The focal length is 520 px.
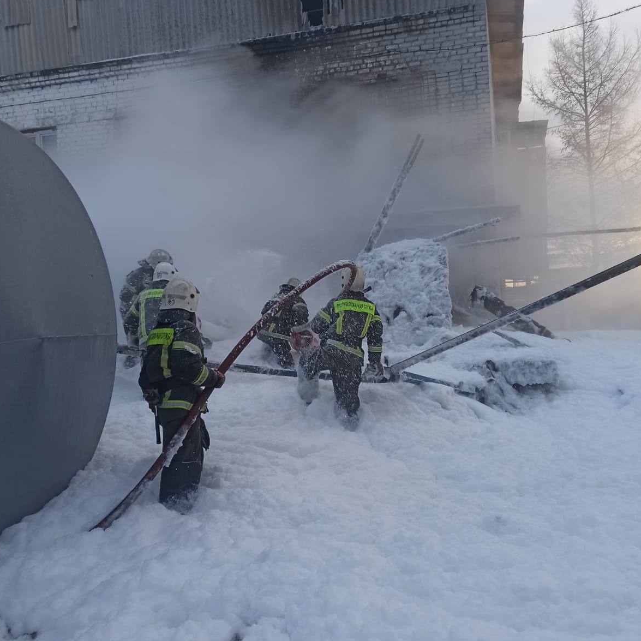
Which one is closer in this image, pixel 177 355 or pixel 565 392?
pixel 177 355

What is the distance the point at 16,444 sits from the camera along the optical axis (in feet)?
8.65

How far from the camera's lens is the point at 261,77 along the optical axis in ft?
33.0

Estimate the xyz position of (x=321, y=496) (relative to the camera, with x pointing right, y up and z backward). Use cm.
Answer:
(1, -106, -312)

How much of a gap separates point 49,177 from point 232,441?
7.28 feet

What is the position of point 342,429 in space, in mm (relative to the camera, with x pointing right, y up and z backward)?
(181, -905, -4279)

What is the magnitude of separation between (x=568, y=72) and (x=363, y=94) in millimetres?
9344

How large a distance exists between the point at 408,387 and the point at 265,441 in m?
1.57

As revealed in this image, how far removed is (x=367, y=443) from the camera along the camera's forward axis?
4047mm

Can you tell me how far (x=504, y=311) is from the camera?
7.79m

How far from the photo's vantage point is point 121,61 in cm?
1053

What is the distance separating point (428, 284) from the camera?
7.29 metres

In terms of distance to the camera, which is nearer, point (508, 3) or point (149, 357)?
point (149, 357)

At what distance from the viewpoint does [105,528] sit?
9.18ft

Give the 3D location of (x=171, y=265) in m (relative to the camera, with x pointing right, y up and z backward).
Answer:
(-1.61, 0.59, -5.64)

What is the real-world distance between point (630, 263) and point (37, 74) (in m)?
11.8

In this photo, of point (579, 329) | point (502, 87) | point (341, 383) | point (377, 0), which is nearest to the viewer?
point (341, 383)

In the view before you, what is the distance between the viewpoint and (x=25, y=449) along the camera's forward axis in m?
2.72

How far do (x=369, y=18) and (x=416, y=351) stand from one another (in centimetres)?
675

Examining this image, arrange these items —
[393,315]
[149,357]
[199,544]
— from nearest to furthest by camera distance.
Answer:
[199,544], [149,357], [393,315]

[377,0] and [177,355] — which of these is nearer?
[177,355]

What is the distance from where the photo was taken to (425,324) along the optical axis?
23.0ft

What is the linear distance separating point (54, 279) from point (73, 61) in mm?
9979
